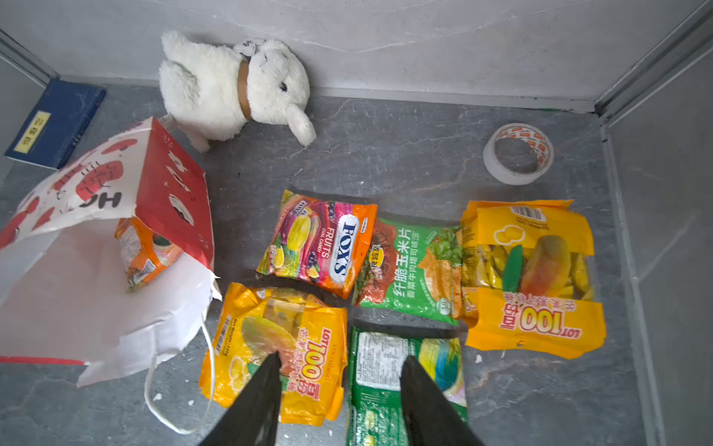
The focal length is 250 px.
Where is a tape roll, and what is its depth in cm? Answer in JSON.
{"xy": [518, 153], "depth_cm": 40.3}
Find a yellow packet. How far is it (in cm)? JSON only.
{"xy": [531, 277], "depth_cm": 29.0}
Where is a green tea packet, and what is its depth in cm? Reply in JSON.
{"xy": [388, 378], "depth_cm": 30.5}
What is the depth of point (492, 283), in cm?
29.8
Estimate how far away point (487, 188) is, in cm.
39.3
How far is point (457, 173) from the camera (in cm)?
40.6
